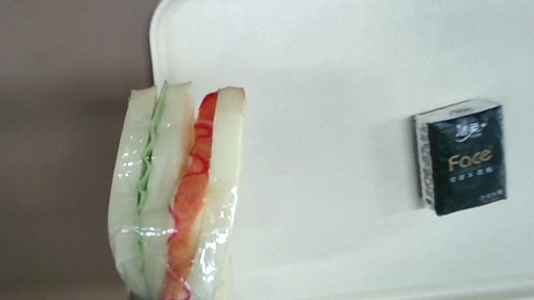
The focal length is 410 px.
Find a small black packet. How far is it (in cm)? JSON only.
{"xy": [460, 136], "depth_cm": 27.4}
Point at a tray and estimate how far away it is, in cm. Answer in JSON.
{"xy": [337, 57], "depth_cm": 28.4}
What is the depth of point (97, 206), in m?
0.30
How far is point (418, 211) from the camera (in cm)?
32.0
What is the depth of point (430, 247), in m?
0.33
